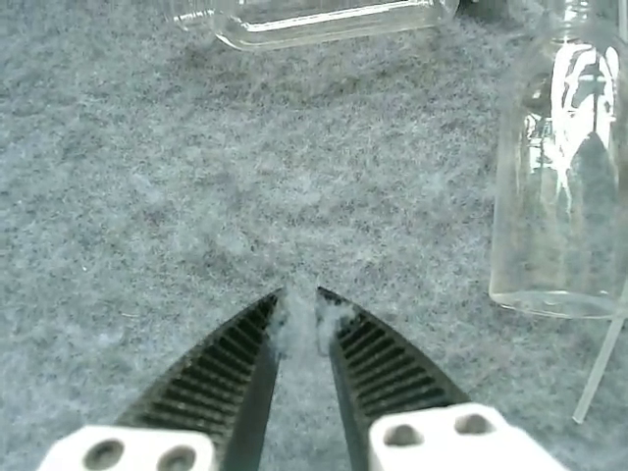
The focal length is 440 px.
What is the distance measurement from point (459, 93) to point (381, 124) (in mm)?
34

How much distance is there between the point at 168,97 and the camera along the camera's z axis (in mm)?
186

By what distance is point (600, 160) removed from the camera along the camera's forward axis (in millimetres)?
136

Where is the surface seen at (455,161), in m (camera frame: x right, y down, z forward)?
(0.055, -0.028, 0.171)

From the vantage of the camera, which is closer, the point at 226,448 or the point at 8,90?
the point at 226,448

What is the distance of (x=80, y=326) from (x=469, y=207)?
14.8 cm

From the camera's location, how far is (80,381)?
0.506 feet

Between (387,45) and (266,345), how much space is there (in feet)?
0.454

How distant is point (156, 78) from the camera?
189 mm

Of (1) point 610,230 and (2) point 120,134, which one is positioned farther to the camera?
(2) point 120,134

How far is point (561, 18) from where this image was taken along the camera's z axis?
0.157m

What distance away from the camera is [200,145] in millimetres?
178

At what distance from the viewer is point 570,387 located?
147 mm

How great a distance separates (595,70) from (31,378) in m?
0.215

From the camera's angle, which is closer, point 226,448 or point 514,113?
point 226,448

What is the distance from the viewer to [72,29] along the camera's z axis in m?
0.200

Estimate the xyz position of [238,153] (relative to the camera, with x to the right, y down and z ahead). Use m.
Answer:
(-0.030, -0.033, 0.176)
